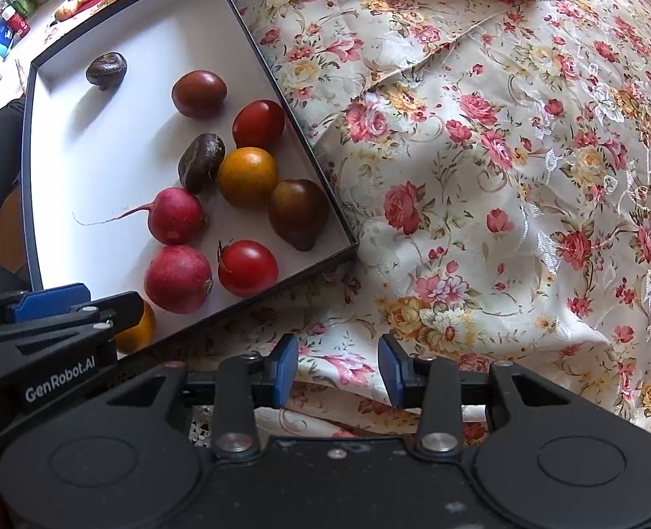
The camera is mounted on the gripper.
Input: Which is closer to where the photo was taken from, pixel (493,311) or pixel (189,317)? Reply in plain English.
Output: That would be pixel (493,311).
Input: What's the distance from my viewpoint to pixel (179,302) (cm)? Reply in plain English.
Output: Close to 18.5 cm.
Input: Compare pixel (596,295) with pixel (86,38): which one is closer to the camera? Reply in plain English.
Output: I'd say pixel (596,295).
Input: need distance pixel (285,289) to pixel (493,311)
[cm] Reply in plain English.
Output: About 11.4 cm.
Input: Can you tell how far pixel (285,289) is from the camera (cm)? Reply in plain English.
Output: I'd say 19.3 cm.
